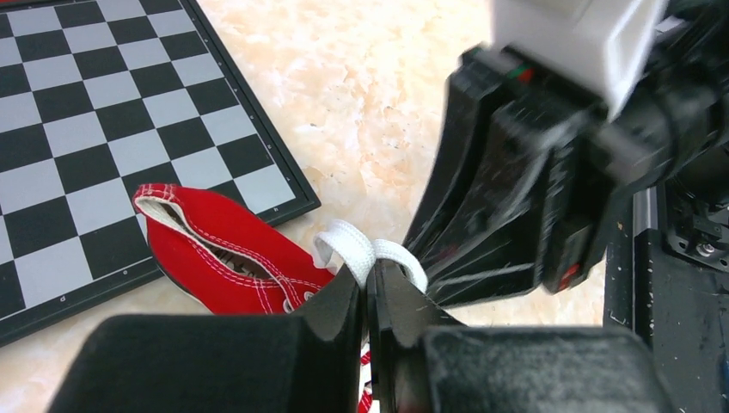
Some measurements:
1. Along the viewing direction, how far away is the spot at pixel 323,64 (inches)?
15.9 inches
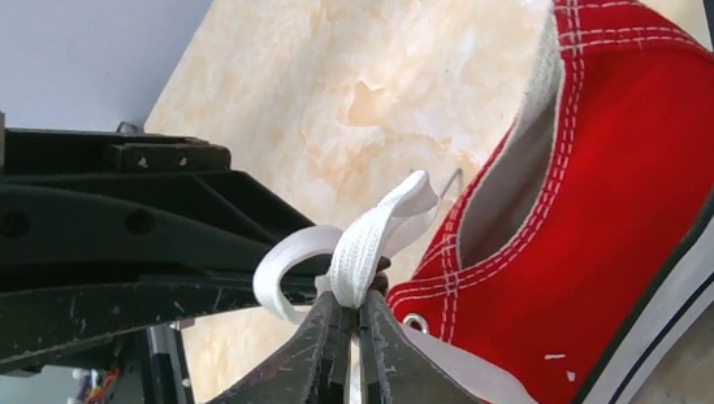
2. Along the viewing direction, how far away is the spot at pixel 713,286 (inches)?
6.0 inches
